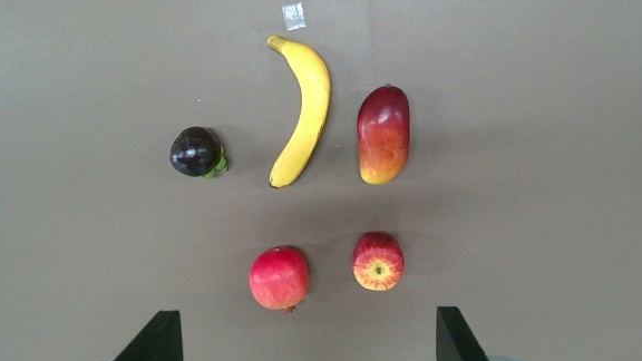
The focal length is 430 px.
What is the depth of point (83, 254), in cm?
61.9
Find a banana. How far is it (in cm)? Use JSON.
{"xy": [309, 69], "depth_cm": 51.6}
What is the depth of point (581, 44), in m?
0.519
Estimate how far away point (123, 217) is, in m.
0.602
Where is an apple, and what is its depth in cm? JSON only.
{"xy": [378, 259], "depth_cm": 52.7}
